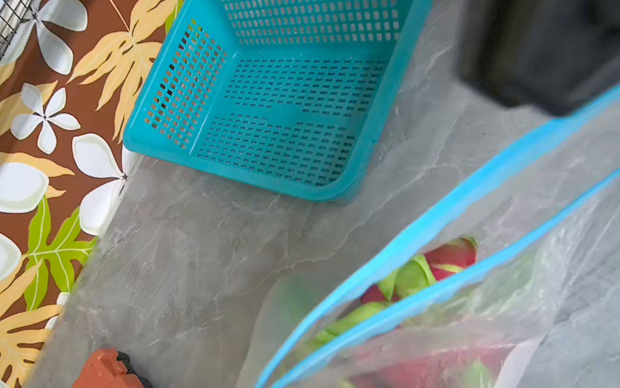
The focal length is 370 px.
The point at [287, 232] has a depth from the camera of 0.455 metres.
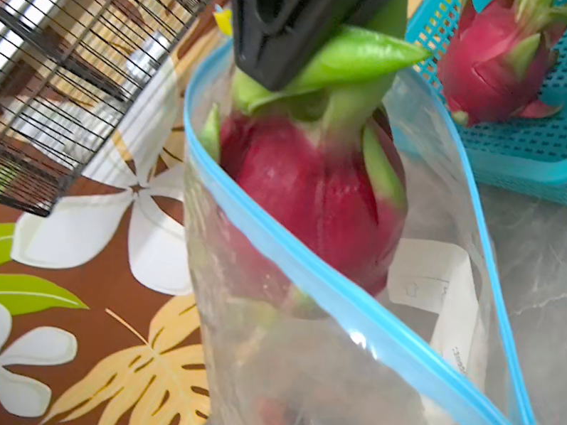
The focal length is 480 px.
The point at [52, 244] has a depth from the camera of 0.622 metres.
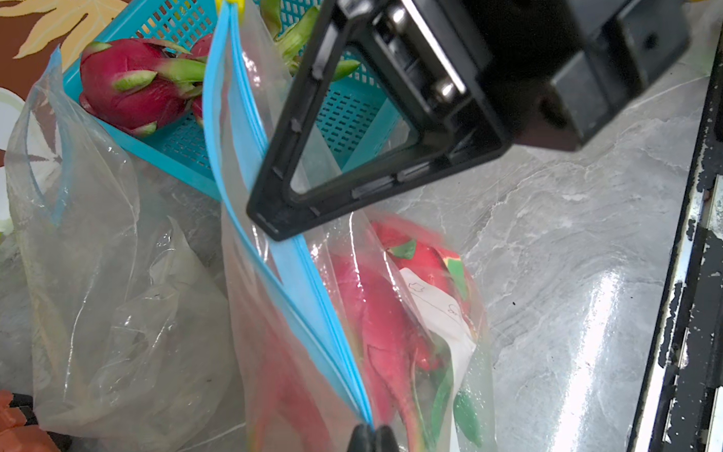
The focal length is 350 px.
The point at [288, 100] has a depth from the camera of 0.098 metres.
